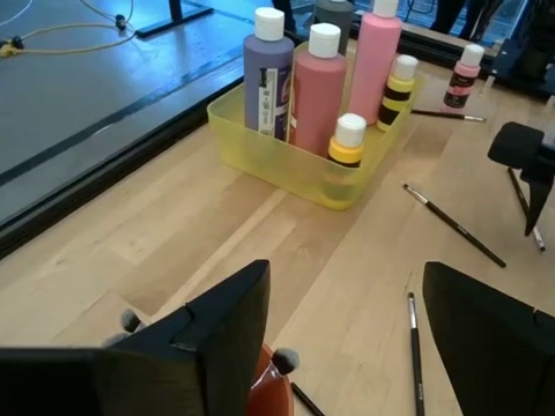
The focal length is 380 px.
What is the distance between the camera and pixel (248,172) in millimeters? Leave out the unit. 436
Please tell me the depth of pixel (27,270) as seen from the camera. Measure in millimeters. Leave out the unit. 336
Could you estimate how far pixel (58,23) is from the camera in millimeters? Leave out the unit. 2738
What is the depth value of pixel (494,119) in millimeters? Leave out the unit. 555
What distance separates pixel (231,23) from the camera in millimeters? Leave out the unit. 2965
